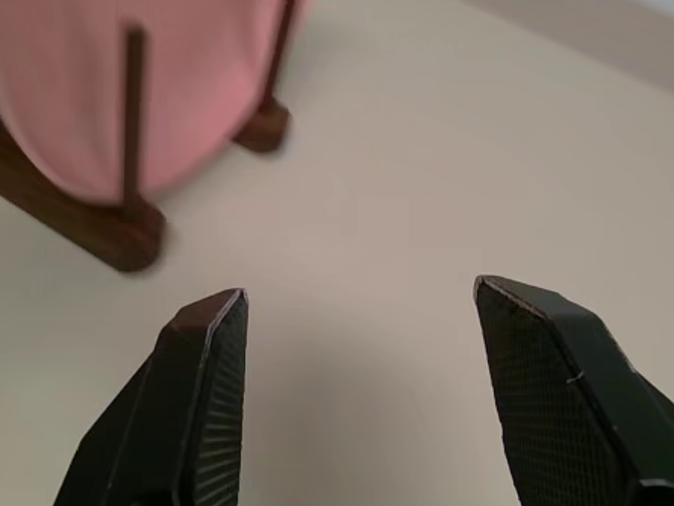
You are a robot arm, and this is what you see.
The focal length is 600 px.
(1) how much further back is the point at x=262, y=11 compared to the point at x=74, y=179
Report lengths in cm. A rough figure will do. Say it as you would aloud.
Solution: Seven centimetres
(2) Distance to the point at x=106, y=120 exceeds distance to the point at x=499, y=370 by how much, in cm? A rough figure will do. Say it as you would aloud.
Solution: Eleven centimetres
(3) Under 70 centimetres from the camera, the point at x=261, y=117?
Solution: Yep
